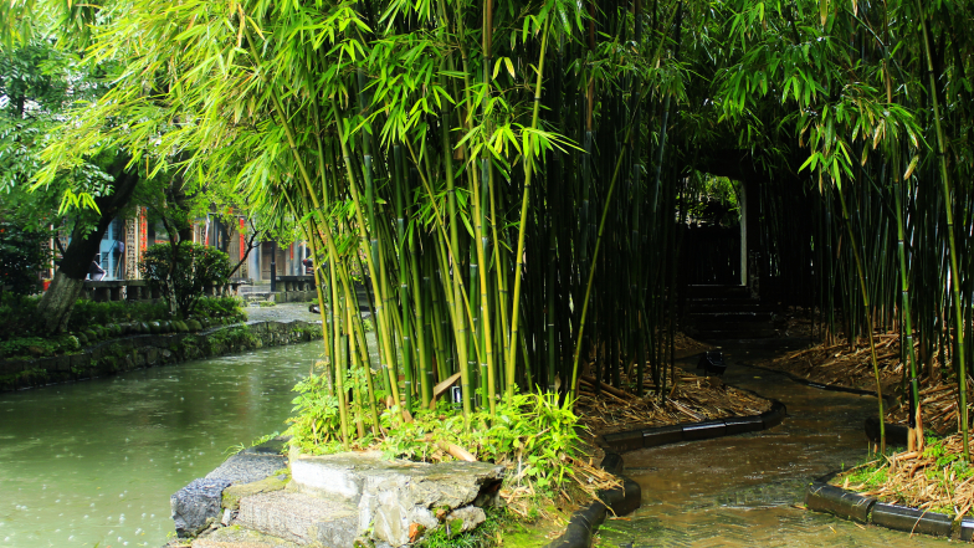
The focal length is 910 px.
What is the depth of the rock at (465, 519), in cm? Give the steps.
Endpoints: (447, 524), (485, 512)
True size ≈ 13.6 cm
Size in the image = √((485 − 447)² + (524 − 512)²) = 40 px
Depth = focal length × true size / size in the image = 910 × 13.6 / 40 = 309.4 cm
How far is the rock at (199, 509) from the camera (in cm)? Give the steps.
Endpoints: (173, 521), (230, 482)
True size ≈ 29.5 cm
Size in the image = √((230 − 173)² + (521 − 482)²) = 69 px
Depth = focal length × true size / size in the image = 910 × 29.5 / 69 = 389.1 cm
